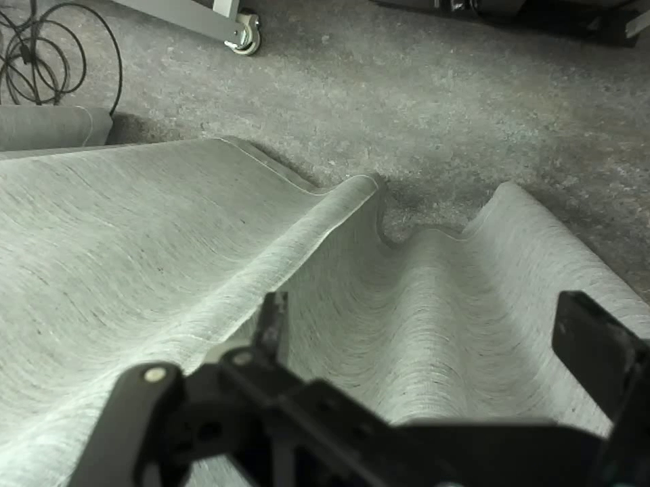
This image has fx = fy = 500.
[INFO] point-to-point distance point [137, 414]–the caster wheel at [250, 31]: 152 cm
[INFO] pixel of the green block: not in the image
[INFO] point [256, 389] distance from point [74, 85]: 188 cm
